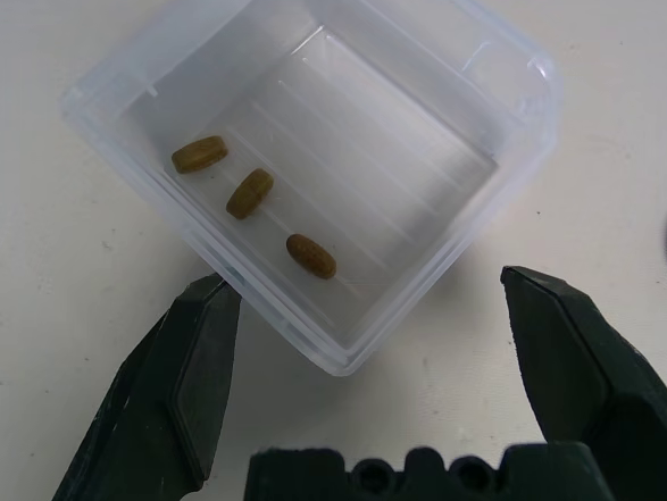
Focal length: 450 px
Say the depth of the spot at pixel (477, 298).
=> 148 mm.
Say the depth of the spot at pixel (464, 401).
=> 140 mm.
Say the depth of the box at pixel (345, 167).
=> 161 mm.
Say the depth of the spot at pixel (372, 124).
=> 165 mm.
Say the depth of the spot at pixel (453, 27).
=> 170 mm.
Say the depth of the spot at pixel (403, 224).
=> 154 mm.
